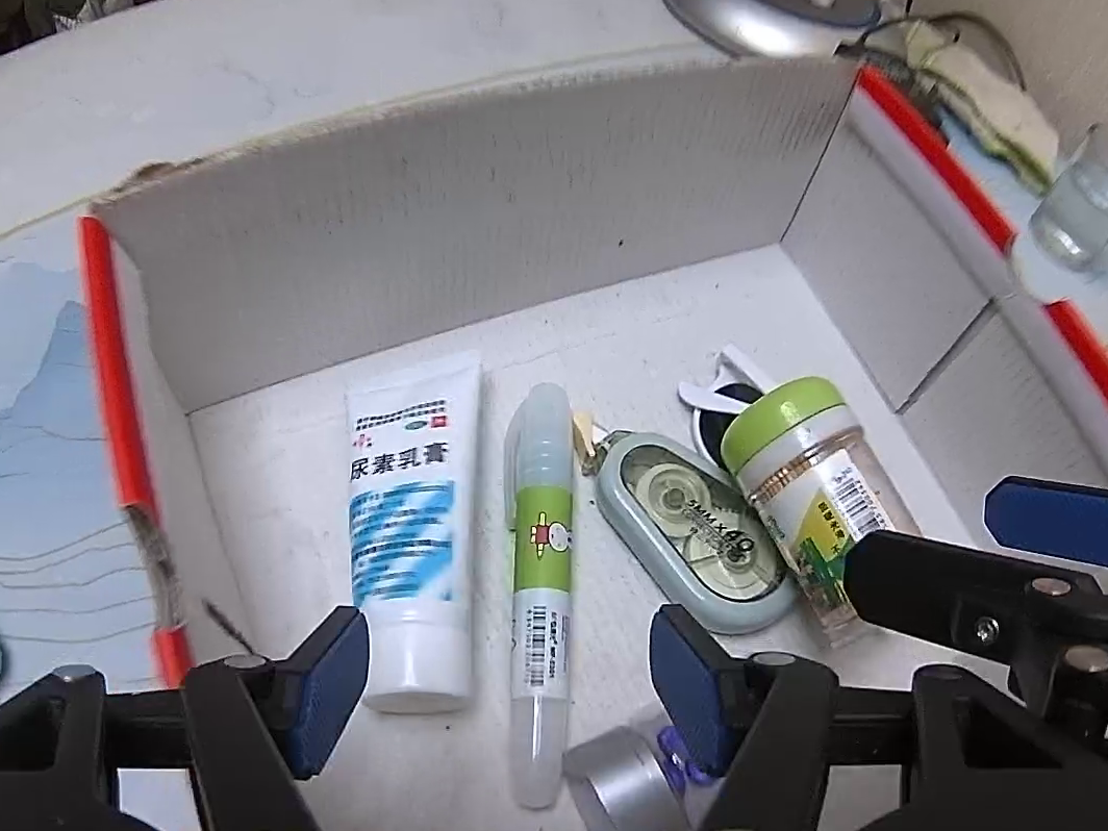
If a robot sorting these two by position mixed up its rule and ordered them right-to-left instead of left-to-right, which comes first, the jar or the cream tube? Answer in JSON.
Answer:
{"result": "the jar"}
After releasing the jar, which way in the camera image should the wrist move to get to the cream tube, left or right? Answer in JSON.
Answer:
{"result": "left"}
